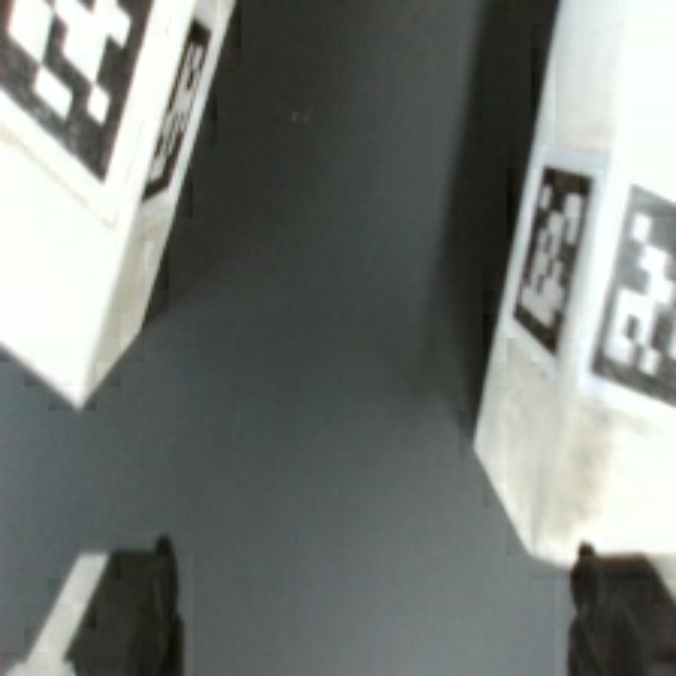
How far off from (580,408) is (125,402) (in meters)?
0.10

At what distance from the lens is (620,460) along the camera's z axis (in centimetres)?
9.0

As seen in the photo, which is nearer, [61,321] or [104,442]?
[61,321]

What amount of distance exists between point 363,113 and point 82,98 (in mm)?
56

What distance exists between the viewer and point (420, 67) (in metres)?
0.11

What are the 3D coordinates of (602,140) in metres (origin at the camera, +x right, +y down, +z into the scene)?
(0.047, -0.019, 0.086)

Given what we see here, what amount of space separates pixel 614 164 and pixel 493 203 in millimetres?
31

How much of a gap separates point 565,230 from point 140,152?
78mm

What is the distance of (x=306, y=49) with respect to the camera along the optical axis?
0.10m

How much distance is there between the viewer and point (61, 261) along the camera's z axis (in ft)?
0.26

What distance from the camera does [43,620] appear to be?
0.12m

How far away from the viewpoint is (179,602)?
121 millimetres

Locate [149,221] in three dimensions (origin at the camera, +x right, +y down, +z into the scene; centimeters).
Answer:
(-3.6, -1.2, 8.9)

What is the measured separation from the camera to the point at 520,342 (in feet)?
0.34

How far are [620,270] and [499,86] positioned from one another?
0.119 ft

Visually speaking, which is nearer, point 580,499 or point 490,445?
point 580,499

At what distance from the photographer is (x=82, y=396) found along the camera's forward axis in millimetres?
82

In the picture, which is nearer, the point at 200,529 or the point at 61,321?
the point at 61,321

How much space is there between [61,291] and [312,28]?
5.7cm

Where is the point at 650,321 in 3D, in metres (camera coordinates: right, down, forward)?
(0.056, -0.001, 0.087)

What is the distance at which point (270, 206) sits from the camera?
0.11m
